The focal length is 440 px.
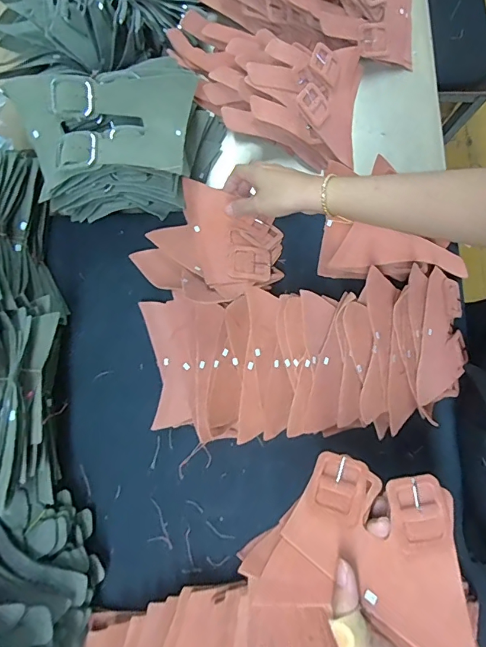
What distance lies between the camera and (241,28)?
0.588 m

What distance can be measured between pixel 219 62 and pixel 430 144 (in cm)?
33.1

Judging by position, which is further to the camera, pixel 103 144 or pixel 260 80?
pixel 260 80

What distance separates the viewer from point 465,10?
2.552ft

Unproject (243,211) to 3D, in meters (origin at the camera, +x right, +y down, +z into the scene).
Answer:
(0.001, -0.134, 0.498)

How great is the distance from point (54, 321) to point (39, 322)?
0.060ft

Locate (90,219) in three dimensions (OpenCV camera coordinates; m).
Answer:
(-0.200, -0.143, 0.583)

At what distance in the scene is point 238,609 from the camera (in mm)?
545

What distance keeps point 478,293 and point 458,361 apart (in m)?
0.436

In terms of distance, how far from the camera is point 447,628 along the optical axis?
35.1 cm

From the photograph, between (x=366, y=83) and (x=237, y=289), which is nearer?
(x=237, y=289)

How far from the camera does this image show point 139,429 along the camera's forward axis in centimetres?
58.9

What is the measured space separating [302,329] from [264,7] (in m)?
0.470

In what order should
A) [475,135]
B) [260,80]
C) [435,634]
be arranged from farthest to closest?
1. [475,135]
2. [260,80]
3. [435,634]

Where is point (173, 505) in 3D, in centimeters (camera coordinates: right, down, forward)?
(-7.9, 21.0, 58.4)

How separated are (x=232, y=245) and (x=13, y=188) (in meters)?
0.260

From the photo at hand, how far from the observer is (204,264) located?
1.746 feet

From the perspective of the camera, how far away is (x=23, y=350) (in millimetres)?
478

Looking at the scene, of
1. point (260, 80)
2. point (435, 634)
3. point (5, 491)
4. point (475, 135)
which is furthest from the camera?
point (475, 135)

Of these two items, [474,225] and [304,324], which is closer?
[474,225]

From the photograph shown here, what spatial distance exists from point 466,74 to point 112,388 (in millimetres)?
905

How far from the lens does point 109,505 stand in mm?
583

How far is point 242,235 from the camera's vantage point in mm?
543
